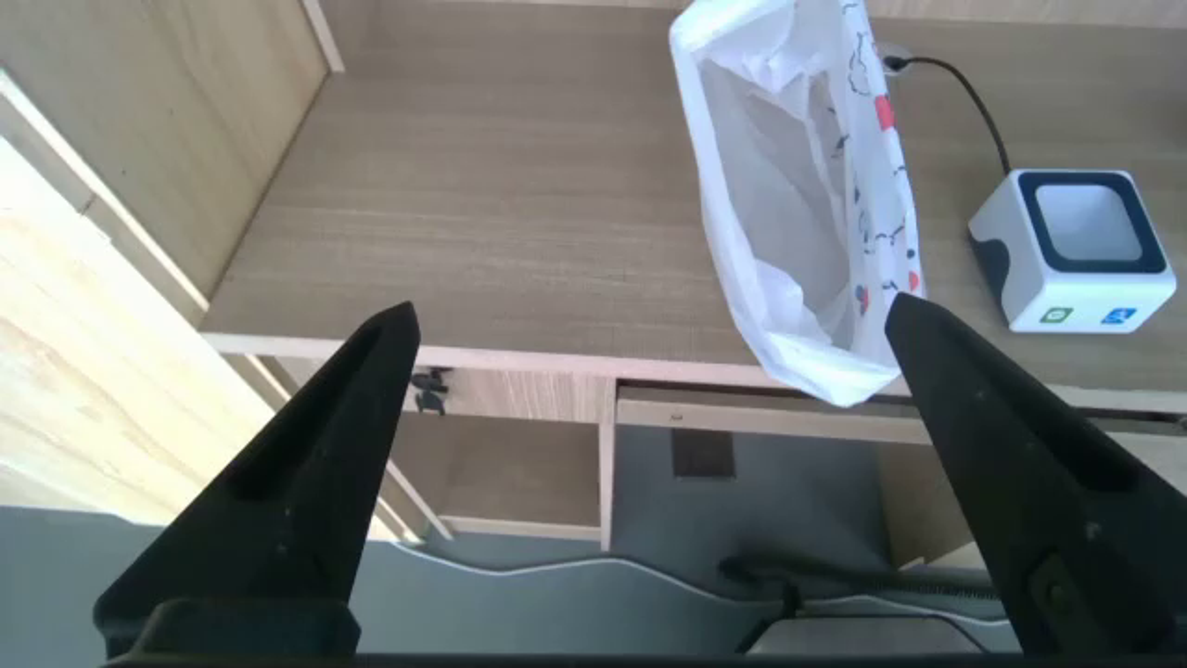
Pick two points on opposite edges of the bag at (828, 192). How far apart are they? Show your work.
Real size ≈ 13.0 cm
Endpoints: (704, 216), (907, 178)
Apparent size = √((907 - 704)² + (216 - 178)²) = 207 px
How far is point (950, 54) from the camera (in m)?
0.664
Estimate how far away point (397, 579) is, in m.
1.046
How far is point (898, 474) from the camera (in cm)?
106.1
